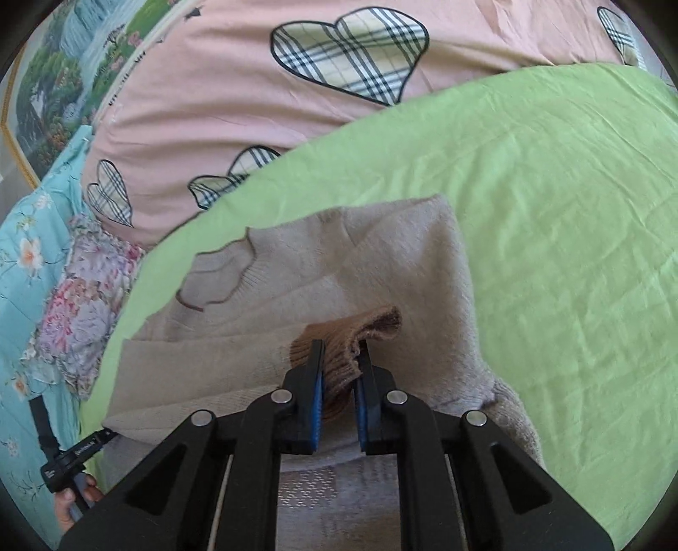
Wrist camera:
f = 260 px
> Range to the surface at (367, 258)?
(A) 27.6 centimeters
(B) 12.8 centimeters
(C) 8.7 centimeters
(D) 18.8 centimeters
(D) 18.8 centimeters
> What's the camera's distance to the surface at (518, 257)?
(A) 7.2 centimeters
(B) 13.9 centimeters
(B) 13.9 centimeters
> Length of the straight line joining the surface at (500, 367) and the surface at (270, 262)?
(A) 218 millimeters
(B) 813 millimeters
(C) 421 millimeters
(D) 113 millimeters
(A) 218 millimeters
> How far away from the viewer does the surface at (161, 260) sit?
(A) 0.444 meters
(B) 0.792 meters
(A) 0.444 meters
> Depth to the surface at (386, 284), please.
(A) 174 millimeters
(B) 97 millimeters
(A) 174 millimeters
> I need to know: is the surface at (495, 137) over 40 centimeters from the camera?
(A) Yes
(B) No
(B) No
